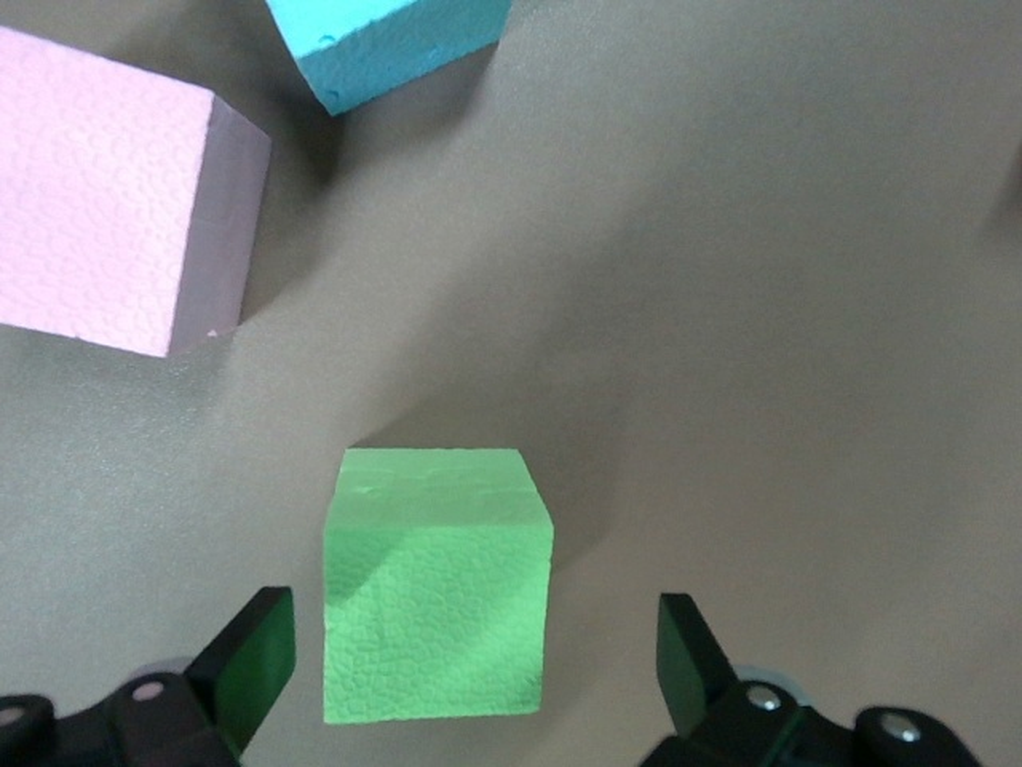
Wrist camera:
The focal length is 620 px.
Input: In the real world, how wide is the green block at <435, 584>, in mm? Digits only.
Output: 56
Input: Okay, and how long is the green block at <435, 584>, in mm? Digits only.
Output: 81
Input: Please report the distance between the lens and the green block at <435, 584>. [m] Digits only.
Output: 0.157
